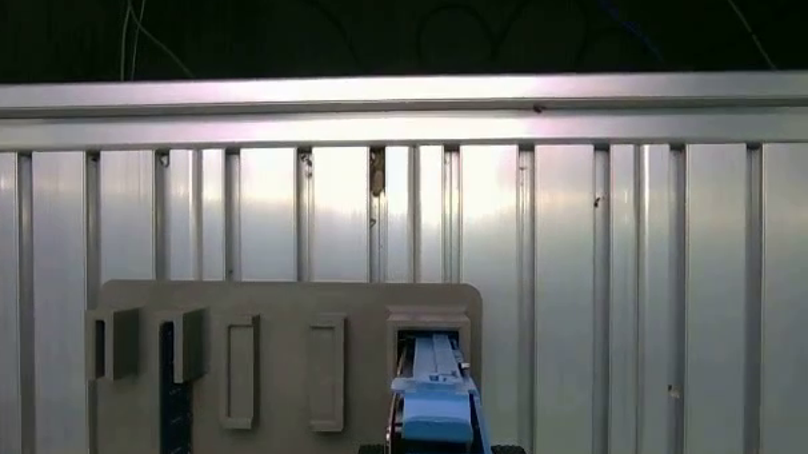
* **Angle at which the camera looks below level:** 86°
